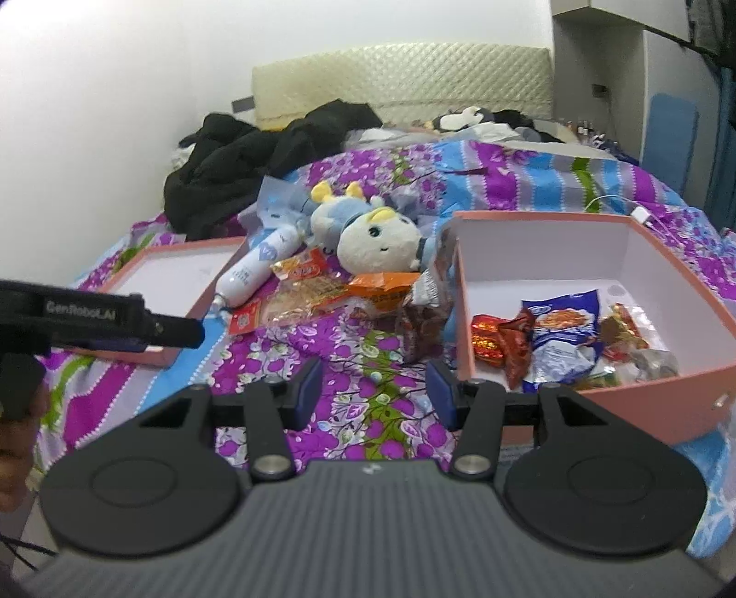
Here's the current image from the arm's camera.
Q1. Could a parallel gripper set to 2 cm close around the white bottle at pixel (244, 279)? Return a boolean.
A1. false

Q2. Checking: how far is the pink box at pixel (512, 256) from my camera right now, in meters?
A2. 0.505 m

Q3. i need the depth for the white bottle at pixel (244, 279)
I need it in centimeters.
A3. 53.1 cm

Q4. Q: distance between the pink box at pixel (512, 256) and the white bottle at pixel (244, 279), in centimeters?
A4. 43.2 cm

